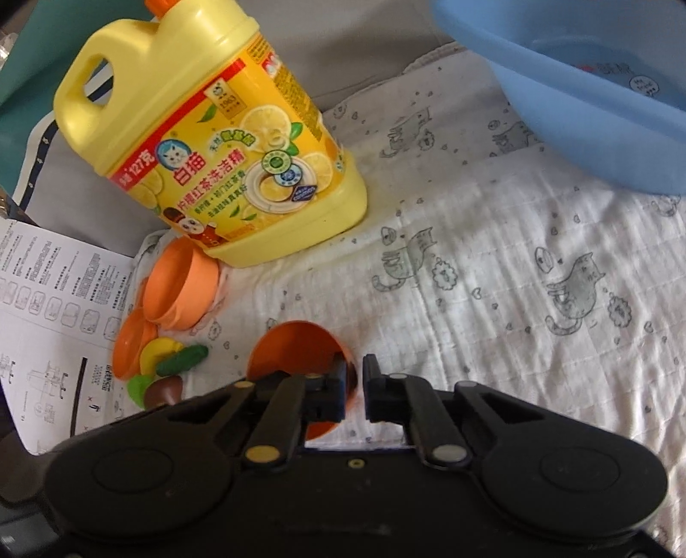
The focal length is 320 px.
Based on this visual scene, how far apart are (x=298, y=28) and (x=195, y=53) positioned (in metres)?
0.173

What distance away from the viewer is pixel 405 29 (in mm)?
221

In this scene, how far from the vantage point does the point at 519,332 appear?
0.150 m

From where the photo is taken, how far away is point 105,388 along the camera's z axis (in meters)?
0.363

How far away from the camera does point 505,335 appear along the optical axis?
15.3 centimetres

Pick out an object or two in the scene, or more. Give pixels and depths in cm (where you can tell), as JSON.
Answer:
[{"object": "printed sheet", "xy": [47, 318]}, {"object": "cat-print cloth", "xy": [493, 265], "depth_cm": 17.0}]

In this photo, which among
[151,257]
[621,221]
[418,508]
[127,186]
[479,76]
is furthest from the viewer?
[151,257]

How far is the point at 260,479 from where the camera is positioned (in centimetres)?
4.9

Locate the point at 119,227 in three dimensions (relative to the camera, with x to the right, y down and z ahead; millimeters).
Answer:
(-403, -97, 432)

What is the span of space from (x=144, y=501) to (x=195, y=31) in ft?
0.577

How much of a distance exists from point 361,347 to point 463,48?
0.267 meters

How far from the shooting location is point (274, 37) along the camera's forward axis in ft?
0.757

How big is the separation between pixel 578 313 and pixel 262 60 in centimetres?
21.5

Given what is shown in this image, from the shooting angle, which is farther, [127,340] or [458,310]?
[127,340]

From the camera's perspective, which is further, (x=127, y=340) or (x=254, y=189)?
(x=127, y=340)

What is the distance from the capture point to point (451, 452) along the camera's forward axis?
56 mm

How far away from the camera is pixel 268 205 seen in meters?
0.203

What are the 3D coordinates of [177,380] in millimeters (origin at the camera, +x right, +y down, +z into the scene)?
(-165, 90, 254)
